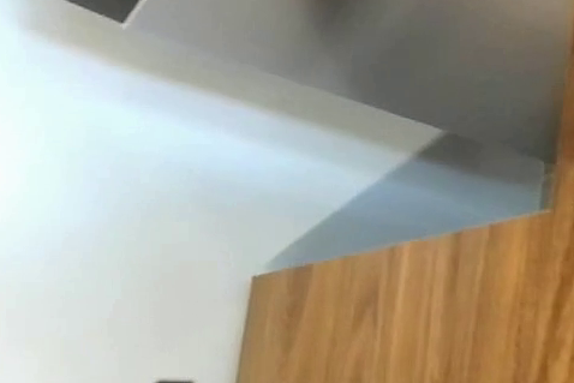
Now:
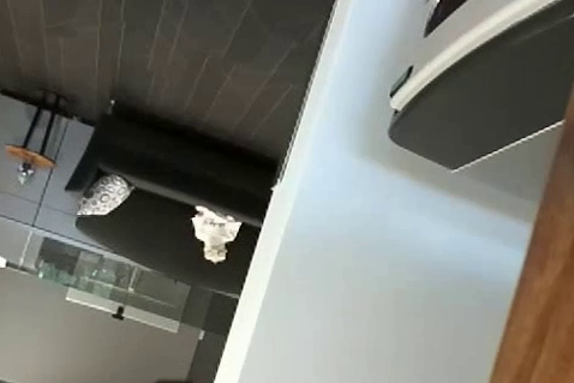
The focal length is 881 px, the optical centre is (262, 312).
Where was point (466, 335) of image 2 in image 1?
[190, 239]
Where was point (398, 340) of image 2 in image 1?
[107, 253]
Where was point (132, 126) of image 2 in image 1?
out of view
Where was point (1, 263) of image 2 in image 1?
out of view
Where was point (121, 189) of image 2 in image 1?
out of view
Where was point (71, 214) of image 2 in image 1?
out of view
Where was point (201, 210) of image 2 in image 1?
out of view
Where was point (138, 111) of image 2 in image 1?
out of view
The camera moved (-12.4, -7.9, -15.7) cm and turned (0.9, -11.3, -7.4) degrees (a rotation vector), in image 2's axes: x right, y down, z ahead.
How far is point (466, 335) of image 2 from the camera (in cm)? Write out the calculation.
In image 1: (190, 239)
Lens distortion: small
Without the rotation = (190, 239) rotated by (-0.9, 11.3, 7.4) degrees = (373, 255)
Shift in x = 373 - 466 = -93 px
Pixels from centre = 373 - 262 = 111 px
Depth = (focal length * move right - pixels from centre * move ahead) / shift = (881 * (-12.4) - 111 * (-15.7)) / (-93) = (-10924.4 - (-1742.7)) / (-93) = -9181.7 / (-93) = 98.7 cm
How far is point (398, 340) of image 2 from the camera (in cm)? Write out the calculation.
In image 1: (107, 253)
Lens distortion: small
Without the rotation = (107, 253) rotated by (-0.9, 11.3, 7.4) degrees = (290, 260)
Shift in x = 290 - 398 = -108 px
Pixels from centre = 290 - 262 = 28 px
Depth = (focal length * move right - pixels from centre * move ahead) / shift = (881 * (-12.4) - 28 * (-15.7)) / (-108) = (-10924.4 - (-439.6)) / (-108) = -10484.8 / (-108) = 97.1 cm
